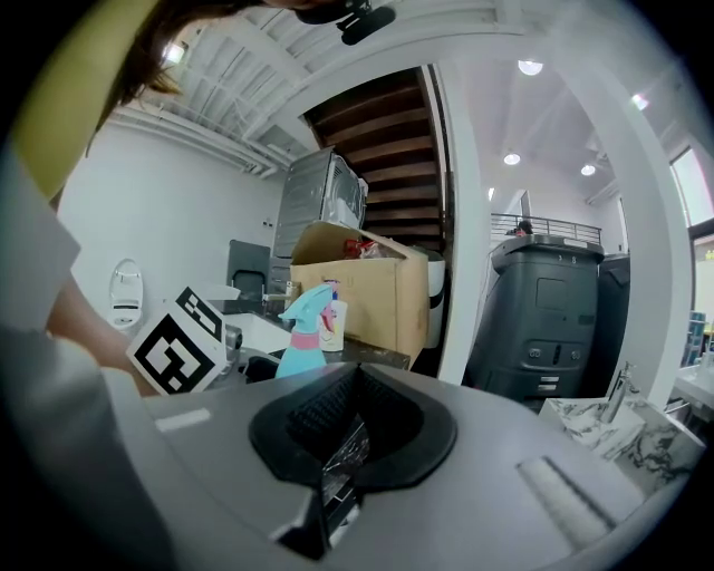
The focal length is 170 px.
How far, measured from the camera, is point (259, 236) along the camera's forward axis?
2.458 meters

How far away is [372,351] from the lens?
484 millimetres

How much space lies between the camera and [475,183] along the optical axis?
0.555 m

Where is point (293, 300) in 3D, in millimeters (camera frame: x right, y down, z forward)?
(-273, 76, 679)

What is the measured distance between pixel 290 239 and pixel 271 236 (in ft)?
6.116

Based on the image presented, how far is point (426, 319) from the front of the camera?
801 mm

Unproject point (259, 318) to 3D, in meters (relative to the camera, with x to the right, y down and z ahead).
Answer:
(-0.452, 0.164, 0.693)

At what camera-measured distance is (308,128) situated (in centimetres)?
142.9

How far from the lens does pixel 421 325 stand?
66.4 centimetres

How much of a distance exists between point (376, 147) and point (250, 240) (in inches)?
86.64

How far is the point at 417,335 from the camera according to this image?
24.31 inches

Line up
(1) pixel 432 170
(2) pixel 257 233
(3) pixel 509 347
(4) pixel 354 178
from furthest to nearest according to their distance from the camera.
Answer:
(2) pixel 257 233
(1) pixel 432 170
(4) pixel 354 178
(3) pixel 509 347

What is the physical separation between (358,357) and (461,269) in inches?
19.26

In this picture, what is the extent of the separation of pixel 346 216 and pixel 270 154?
1.742 meters

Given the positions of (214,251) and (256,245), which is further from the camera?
(256,245)

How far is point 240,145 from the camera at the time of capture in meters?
1.603

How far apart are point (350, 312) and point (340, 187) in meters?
0.997

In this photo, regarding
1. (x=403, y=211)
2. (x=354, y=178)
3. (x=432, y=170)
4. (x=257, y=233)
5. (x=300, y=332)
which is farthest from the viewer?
(x=257, y=233)

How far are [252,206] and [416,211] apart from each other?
245.9 centimetres

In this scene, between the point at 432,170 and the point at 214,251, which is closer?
the point at 432,170

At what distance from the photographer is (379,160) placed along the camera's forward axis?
1.607m

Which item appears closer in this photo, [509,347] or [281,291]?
[509,347]

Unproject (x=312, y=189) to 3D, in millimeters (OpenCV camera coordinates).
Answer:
(-323, -656, 1073)
